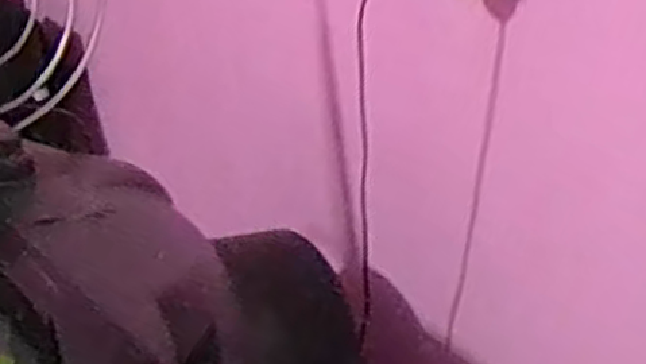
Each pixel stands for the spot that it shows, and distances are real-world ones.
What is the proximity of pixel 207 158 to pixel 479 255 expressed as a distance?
2.101 ft

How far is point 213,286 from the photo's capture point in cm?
99.5

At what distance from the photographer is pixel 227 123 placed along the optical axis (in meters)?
1.55

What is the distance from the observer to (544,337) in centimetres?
107.0

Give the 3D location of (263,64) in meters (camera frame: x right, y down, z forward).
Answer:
(-0.091, -0.180, 1.471)

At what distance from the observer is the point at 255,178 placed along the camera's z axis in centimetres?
155.6

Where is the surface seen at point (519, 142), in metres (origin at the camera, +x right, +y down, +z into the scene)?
(0.190, -0.040, 0.977)

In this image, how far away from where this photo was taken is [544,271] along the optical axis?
1.05 m

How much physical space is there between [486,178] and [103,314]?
1.299 ft

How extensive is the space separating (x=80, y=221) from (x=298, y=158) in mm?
715

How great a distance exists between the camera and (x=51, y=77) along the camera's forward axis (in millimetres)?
965

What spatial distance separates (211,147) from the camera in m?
1.57

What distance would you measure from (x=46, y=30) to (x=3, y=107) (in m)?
0.09

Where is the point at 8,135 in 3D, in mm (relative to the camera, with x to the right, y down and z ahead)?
(-314, -46, 947)

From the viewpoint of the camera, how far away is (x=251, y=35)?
4.902 ft

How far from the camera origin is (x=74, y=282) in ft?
2.90
